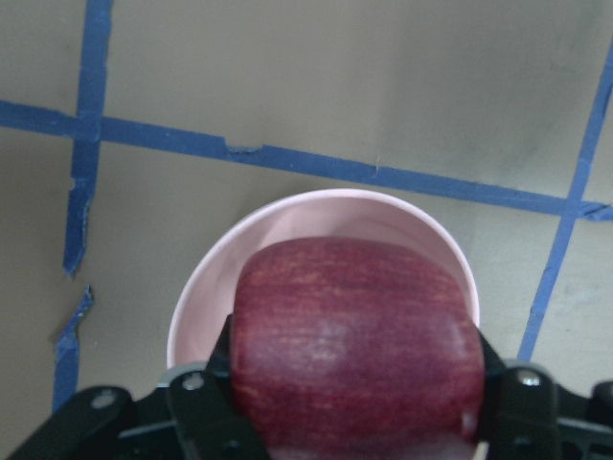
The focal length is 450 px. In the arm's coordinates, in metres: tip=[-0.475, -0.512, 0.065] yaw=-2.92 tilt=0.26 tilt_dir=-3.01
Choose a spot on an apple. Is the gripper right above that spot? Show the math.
Apple: pixel (356, 355)
Going straight down, the gripper lands at: (346, 337)
Offset right in the image: about -0.011 m, after correcting for the viewing angle (in raw pixels, the point is right of the landing spot)
Offset up in the image: about 0.018 m, after correcting for the viewing angle (in raw pixels, the point is below the landing spot)
Image right, in the arm's axes = (cos(yaw), sin(yaw)) = (cos(-2.92), sin(-2.92)) = (-0.976, -0.220)
Image up, in the arm's axes = (-sin(yaw), cos(yaw)) = (0.220, -0.976)
Move = offset right * image right + offset up * image up = -0.011 * (-0.976, -0.220) + 0.018 * (0.220, -0.976) = (0.015, -0.015) m
Target = tip + move = (-0.475, -0.512) + (0.015, -0.015) = (-0.460, -0.527) m
Length of the move = sqrt(0.015^2 + (-0.015)^2) = 0.021 m
Lined up (within 0.02 m)? 0.021 >= 0.02, so no
